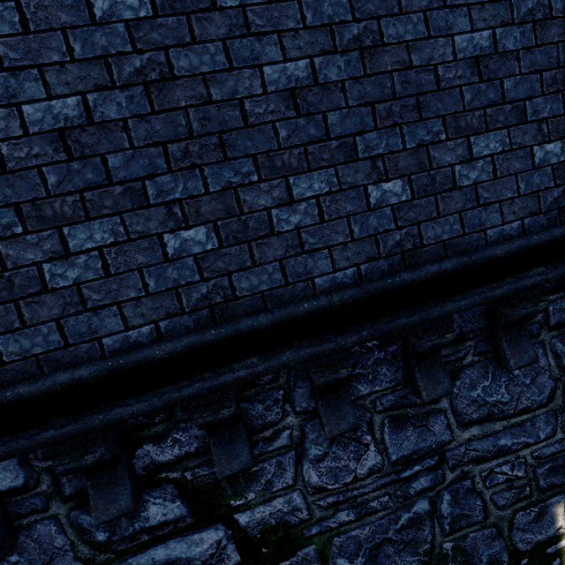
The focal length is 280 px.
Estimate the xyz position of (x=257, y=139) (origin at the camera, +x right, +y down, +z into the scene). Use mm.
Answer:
(-174, -990, 1949)

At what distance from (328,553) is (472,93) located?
438 cm

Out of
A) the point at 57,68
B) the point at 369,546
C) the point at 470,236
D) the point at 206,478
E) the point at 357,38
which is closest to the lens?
the point at 57,68

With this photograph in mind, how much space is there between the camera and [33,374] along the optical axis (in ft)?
5.98

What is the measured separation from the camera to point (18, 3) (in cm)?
166

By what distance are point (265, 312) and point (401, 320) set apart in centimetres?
114

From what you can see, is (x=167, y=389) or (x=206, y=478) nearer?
(x=167, y=389)

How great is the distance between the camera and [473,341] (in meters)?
2.96

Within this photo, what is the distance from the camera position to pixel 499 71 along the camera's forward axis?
2227mm

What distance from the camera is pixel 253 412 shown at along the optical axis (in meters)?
2.61

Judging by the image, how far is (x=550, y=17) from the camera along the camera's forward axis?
2.27m

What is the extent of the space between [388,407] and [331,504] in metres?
1.12

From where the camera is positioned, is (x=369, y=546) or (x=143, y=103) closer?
(x=143, y=103)

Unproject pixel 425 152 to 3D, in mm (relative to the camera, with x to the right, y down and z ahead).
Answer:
(1103, -1001, 2172)

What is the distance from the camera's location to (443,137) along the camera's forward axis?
2.19 metres

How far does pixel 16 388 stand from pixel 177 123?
1969 millimetres

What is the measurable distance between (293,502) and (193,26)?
3.97 meters

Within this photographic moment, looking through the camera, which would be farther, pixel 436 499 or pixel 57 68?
pixel 436 499

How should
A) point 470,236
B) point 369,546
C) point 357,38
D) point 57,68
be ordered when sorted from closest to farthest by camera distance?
point 57,68 → point 357,38 → point 470,236 → point 369,546

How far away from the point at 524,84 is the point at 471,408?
3.04 meters

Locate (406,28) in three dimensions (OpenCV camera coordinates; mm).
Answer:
(910, -1862, 2072)

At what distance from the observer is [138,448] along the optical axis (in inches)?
96.7

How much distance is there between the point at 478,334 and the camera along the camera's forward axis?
296 cm
